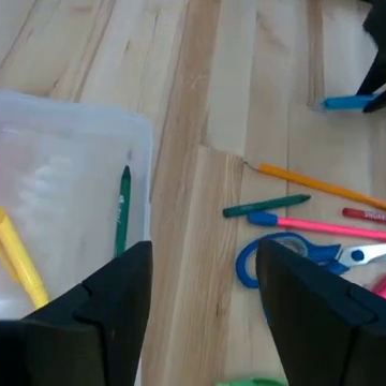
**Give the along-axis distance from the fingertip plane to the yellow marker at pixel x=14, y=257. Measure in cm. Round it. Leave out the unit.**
11

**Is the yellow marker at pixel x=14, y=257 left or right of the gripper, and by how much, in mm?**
120 left

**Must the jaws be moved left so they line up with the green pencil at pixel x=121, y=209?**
Yes

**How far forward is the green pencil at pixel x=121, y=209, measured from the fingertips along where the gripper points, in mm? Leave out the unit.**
153

